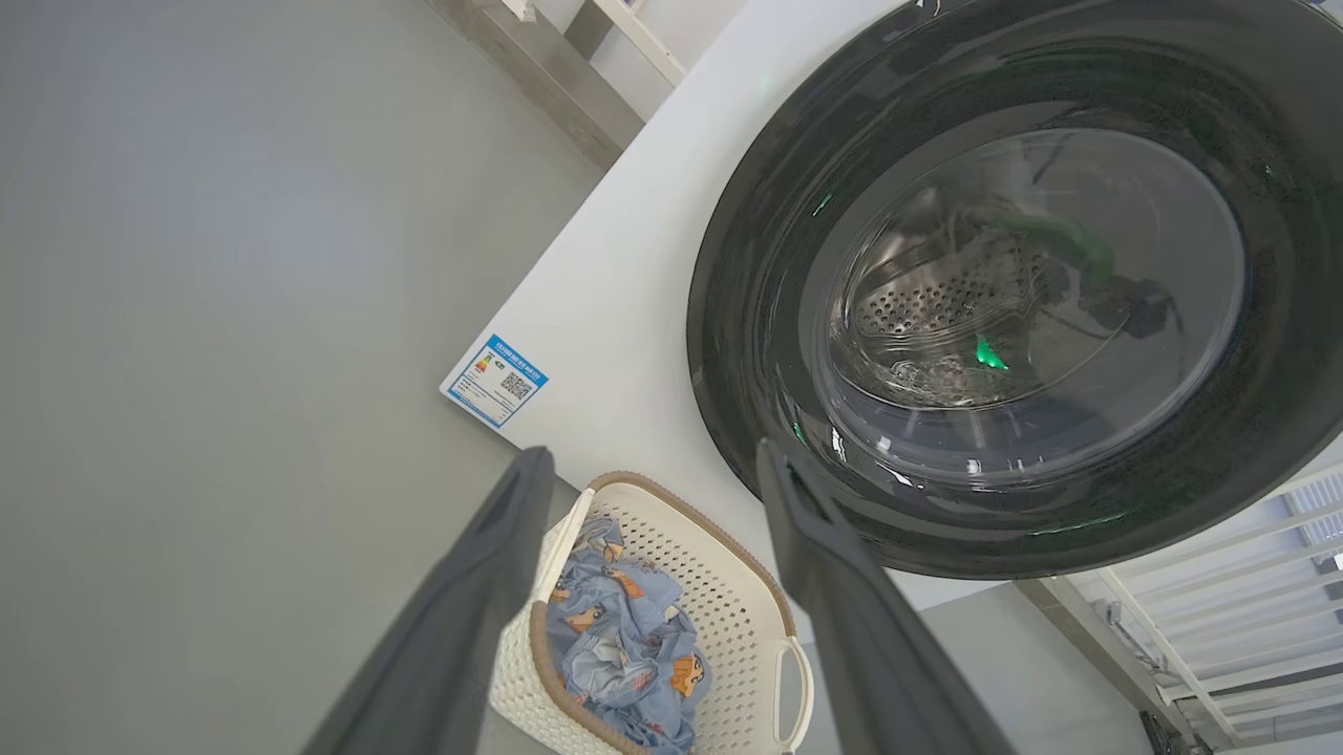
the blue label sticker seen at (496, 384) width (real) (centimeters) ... 6.2
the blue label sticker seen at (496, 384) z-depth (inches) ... 19.5
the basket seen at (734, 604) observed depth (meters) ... 0.552
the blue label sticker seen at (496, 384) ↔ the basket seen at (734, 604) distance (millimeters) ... 338
